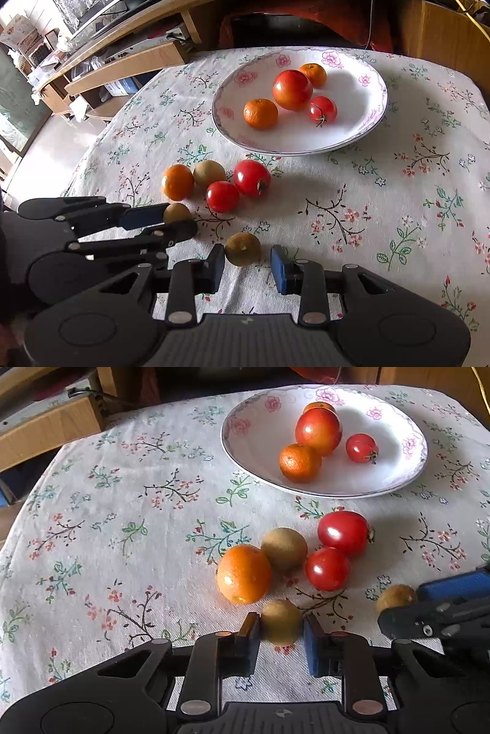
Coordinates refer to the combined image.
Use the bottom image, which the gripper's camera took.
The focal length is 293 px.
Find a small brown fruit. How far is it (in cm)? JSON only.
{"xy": [281, 621], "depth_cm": 14.5}
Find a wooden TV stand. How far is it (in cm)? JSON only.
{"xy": [50, 423], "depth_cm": 26.4}
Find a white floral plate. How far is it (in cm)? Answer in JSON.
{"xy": [253, 446], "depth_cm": 24.9}
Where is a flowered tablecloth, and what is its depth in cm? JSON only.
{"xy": [108, 525], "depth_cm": 21.0}
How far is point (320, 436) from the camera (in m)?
0.228
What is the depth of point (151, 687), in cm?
6.8
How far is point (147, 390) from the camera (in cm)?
34.4
